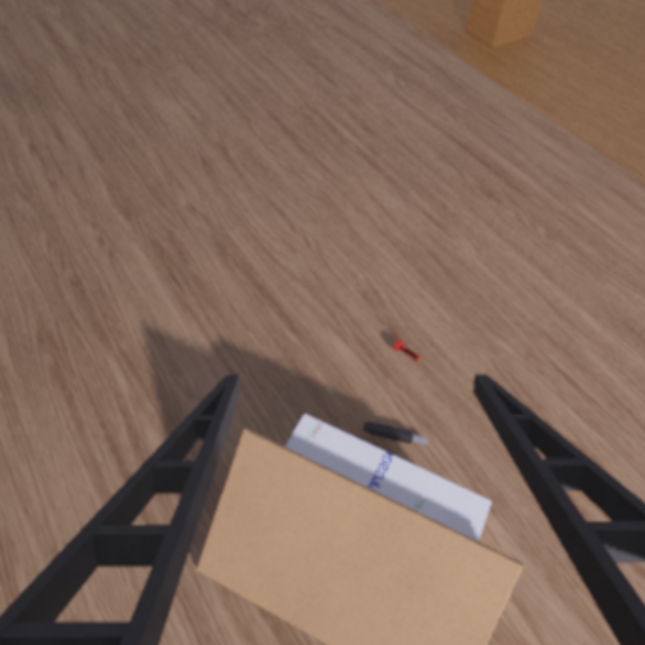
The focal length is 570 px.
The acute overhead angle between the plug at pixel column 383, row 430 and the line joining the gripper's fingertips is 15°.
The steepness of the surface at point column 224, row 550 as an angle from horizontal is 48°.
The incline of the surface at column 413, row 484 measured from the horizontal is 0°.
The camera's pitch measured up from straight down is 38°.
